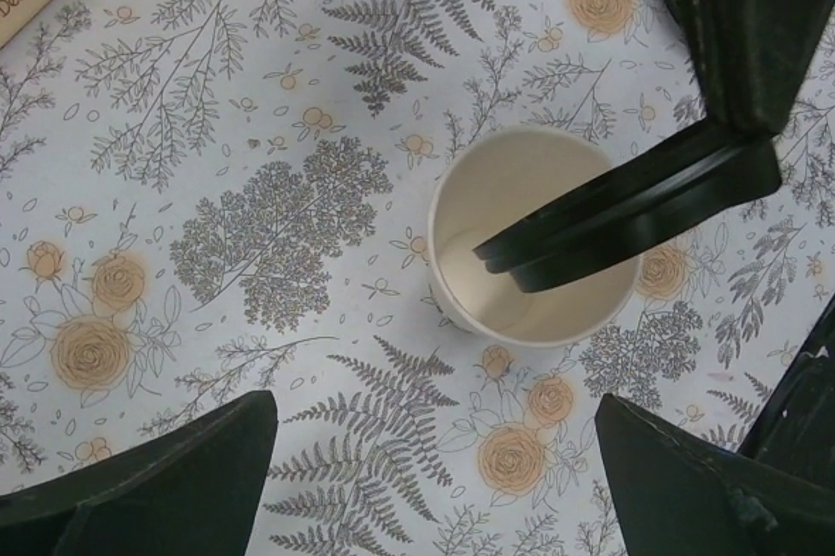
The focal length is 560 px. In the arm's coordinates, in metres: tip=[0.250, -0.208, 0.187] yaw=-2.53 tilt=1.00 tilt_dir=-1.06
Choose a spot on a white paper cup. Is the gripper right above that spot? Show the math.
White paper cup: pixel (514, 171)
Going straight down, the gripper lands at: (396, 405)
Offset right in the image ~ 0.045 m
Offset up in the image ~ 0.105 m
Image right, in the arm's axes = (cos(yaw), sin(yaw)) = (cos(-2.53), sin(-2.53)) = (-0.819, -0.574)
Image up, in the arm's axes = (-sin(yaw), cos(yaw)) = (0.574, -0.819)
Move = offset right * image right + offset up * image up = 0.045 * (-0.819, -0.574) + 0.105 * (0.574, -0.819) = (0.023, -0.112) m
New position = tip + move = (0.250, -0.208) + (0.023, -0.112) = (0.273, -0.320) m
Length of the move = sqrt(0.023**2 + (-0.112)**2) = 0.114 m
Lined up (within 0.02 m)? 0.114 >= 0.02, so no
